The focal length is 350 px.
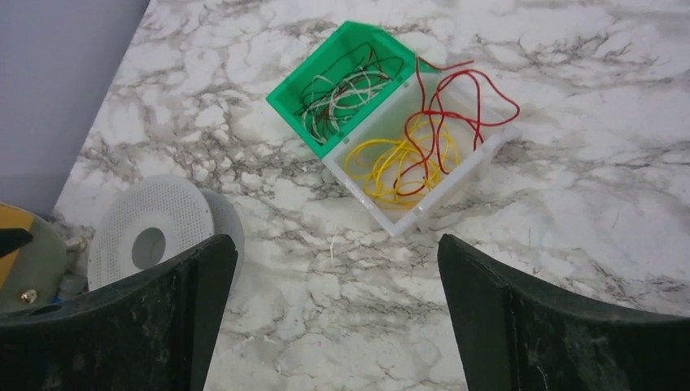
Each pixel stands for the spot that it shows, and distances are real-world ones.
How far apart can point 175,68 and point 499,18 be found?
20.92 inches

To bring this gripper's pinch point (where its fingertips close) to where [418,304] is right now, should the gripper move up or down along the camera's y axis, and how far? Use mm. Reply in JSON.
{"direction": "down", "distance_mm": 99}

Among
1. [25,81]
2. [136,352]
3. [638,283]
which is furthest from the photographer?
[25,81]

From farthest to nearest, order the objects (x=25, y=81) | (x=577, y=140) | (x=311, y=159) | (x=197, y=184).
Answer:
(x=25, y=81) > (x=197, y=184) > (x=311, y=159) > (x=577, y=140)

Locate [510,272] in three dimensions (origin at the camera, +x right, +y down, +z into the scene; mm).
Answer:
(46, 21, 100)

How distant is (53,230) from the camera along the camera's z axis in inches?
20.09

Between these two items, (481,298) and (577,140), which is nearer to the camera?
(481,298)

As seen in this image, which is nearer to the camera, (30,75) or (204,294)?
(204,294)

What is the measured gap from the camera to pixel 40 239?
49.5cm

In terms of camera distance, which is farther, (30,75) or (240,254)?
(30,75)

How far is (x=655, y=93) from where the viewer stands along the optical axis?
1.241 ft

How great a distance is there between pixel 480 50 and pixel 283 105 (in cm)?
26.4

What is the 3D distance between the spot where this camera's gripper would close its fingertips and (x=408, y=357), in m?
0.287

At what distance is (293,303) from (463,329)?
347mm

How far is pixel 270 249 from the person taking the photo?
18.35 inches

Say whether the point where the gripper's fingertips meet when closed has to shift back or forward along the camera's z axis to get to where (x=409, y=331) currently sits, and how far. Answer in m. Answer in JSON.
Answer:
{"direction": "forward", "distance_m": 0.238}

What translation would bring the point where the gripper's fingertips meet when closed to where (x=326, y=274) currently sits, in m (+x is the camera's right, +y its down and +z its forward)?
(-0.020, 0.075, 0.285)

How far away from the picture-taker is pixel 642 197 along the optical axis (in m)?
0.355

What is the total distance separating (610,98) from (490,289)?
0.414 m

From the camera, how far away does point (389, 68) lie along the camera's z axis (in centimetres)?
46.5

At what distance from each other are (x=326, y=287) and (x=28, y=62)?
2.087ft

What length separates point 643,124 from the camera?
373 millimetres

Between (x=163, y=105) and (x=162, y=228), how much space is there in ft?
0.876

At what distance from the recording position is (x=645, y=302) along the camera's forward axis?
0.331 metres

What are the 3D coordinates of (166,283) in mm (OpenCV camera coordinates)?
(-49, 23, 95)

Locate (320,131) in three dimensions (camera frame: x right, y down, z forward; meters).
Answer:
(-0.036, -0.088, 0.473)

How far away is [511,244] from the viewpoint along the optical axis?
38.0 centimetres
